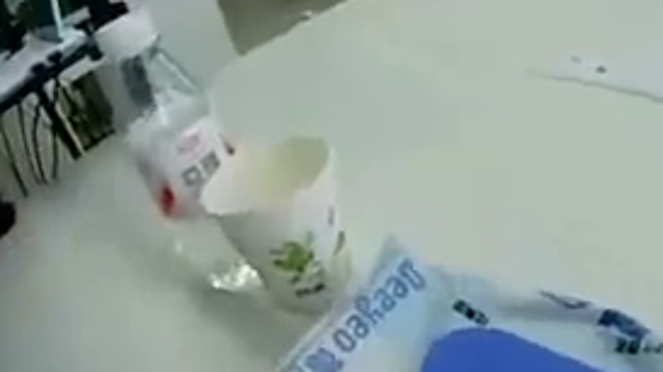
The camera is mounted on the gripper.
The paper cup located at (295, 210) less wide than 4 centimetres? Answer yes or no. No.
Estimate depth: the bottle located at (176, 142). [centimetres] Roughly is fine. Around 26 centimetres.
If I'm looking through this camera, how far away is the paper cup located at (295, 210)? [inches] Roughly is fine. Around 9 inches.
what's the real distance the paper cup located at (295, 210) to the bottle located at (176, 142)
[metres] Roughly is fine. Around 0.08 metres.
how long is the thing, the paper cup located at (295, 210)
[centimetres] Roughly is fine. Around 9 centimetres.
